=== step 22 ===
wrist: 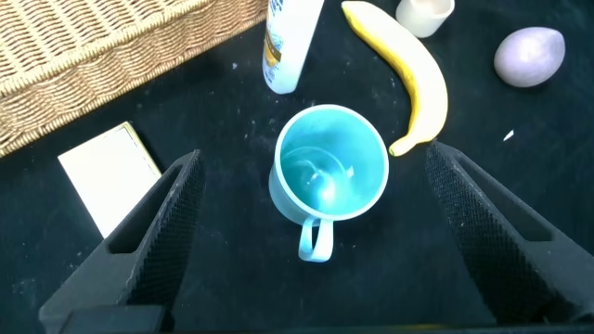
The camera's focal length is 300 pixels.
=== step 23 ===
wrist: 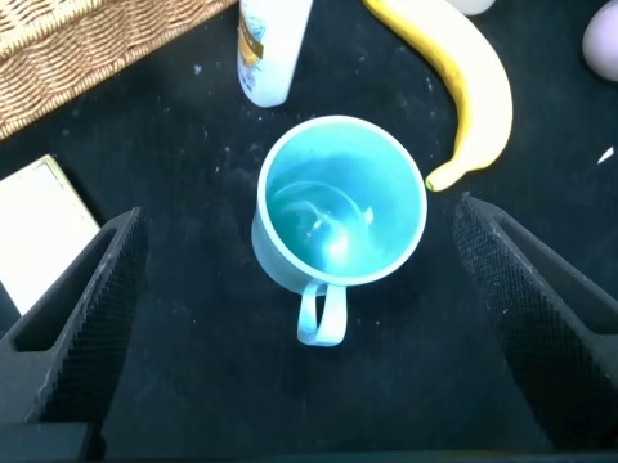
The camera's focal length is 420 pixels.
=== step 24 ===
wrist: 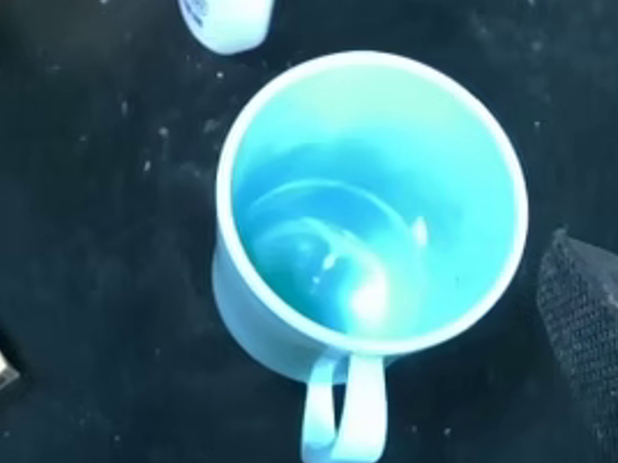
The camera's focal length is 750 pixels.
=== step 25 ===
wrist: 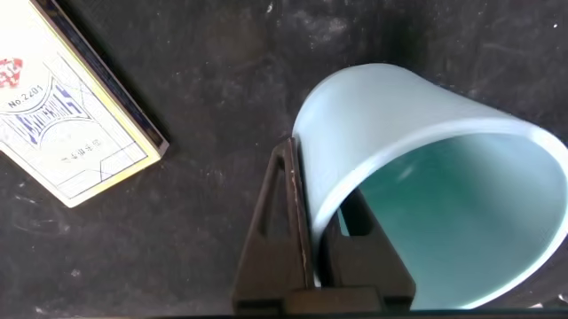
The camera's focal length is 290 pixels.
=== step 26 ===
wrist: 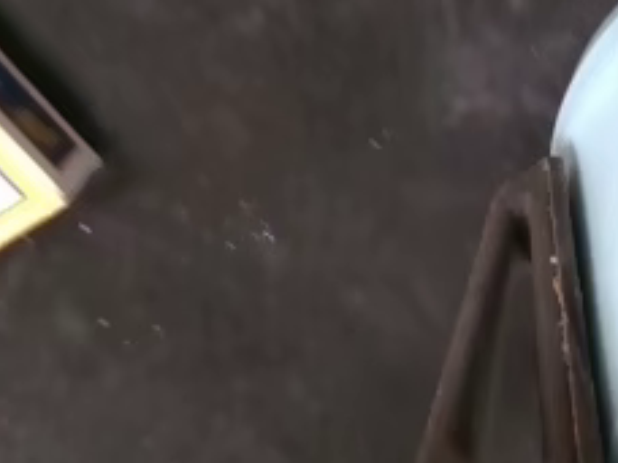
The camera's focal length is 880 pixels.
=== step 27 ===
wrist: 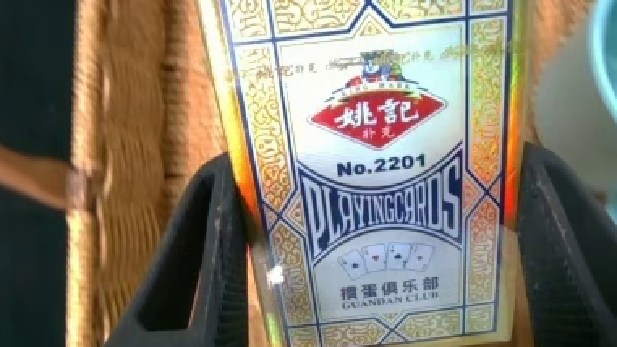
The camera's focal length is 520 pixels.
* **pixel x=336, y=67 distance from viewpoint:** 0.10 m
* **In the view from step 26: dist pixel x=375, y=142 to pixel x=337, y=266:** 0.03 m
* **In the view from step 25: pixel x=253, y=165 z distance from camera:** 0.17 m
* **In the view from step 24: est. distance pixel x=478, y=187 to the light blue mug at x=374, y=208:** 0.05 m
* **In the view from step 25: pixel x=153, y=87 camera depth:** 0.15 m
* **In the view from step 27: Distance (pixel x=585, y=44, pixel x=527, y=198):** 0.08 m
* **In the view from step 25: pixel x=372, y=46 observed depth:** 0.15 m
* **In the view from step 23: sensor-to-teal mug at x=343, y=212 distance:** 0.26 m
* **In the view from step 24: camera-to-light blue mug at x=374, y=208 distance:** 0.25 m
